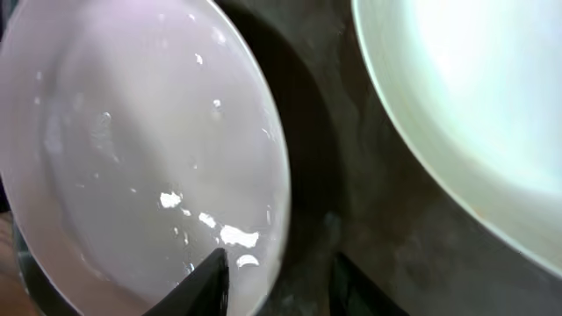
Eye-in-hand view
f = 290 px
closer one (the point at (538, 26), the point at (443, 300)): The point at (538, 26).
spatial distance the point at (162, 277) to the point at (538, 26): 18.0 centimeters.
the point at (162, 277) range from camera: 14.8 centimeters.
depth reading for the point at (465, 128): 9.2 centimeters.
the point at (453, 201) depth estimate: 9.9 centimeters.
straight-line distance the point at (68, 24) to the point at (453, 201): 18.7 centimeters.
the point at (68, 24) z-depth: 13.8 centimeters.
